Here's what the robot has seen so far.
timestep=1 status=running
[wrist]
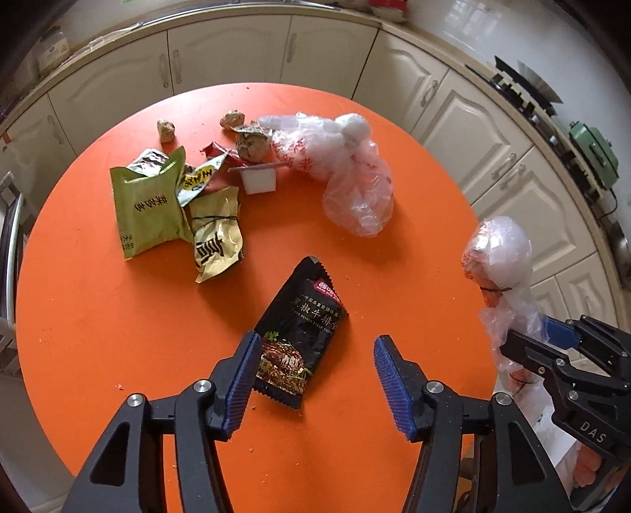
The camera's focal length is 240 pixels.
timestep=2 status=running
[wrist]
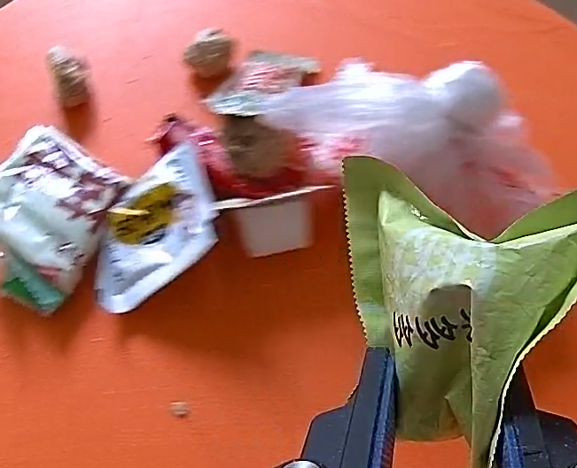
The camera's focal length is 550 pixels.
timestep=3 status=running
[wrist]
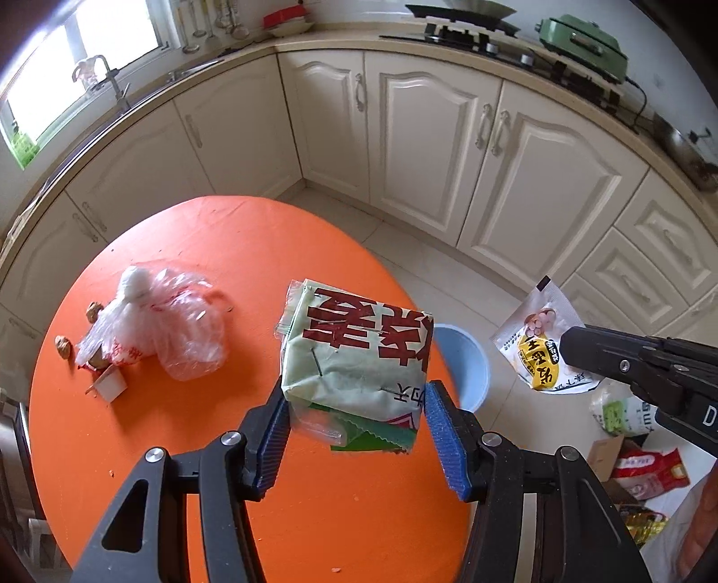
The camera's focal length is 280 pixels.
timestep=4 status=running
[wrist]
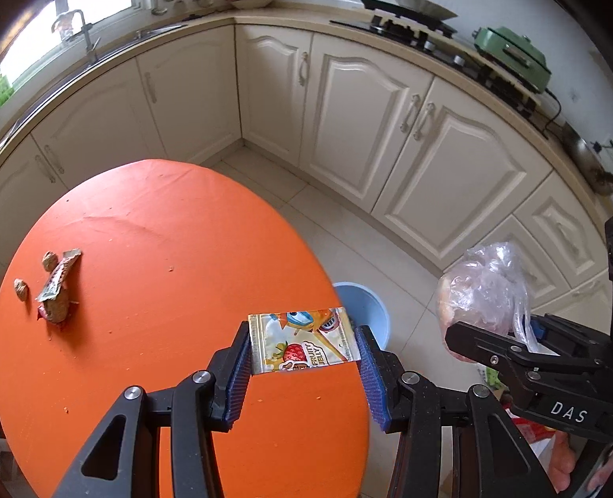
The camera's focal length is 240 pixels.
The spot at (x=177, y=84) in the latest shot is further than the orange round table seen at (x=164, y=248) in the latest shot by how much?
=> 20.5 inches
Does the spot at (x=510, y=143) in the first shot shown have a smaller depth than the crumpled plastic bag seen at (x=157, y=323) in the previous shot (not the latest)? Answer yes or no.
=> no
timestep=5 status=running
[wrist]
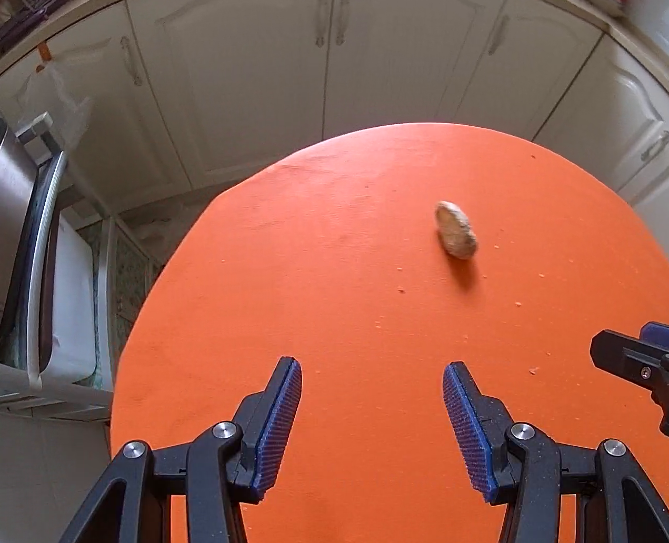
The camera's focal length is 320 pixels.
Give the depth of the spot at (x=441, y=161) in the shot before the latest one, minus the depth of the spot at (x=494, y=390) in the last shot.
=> 18.8 inches
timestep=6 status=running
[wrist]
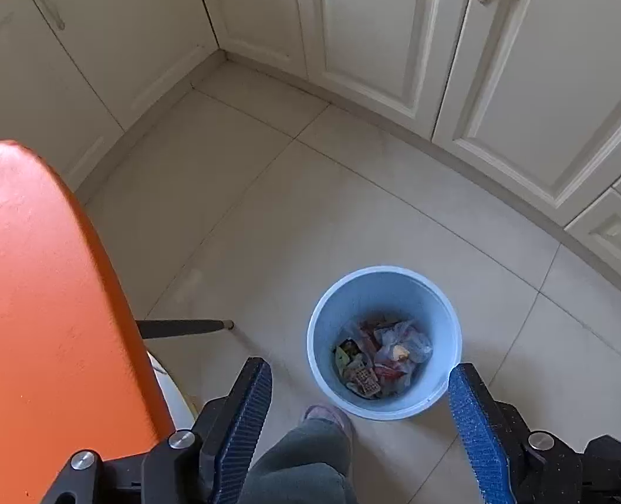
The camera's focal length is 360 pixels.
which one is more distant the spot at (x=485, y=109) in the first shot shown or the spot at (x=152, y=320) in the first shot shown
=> the spot at (x=485, y=109) in the first shot shown
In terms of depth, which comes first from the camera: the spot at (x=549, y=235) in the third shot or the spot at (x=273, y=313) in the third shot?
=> the spot at (x=273, y=313) in the third shot
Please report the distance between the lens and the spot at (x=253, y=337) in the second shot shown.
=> 9.7 inches
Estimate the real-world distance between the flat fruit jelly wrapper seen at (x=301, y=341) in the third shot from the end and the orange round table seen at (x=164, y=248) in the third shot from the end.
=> 7.8 inches
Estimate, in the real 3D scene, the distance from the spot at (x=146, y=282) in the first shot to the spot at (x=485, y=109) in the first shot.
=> 41.1 inches
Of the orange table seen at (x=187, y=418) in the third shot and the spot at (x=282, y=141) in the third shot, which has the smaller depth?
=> the orange table seen at (x=187, y=418) in the third shot
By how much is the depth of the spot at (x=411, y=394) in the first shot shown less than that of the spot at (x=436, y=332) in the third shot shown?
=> 27.7 inches
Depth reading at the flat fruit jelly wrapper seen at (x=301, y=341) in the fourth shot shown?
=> 4.2 inches
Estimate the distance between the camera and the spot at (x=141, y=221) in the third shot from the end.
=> 9.6 inches
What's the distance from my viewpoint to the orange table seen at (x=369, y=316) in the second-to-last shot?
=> 8.9 inches
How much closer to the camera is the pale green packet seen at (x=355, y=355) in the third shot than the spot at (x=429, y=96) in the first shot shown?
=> 25.1 inches
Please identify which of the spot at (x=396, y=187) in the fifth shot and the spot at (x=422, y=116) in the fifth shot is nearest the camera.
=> the spot at (x=396, y=187) in the fifth shot
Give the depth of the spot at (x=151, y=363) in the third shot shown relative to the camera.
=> 8.4 inches
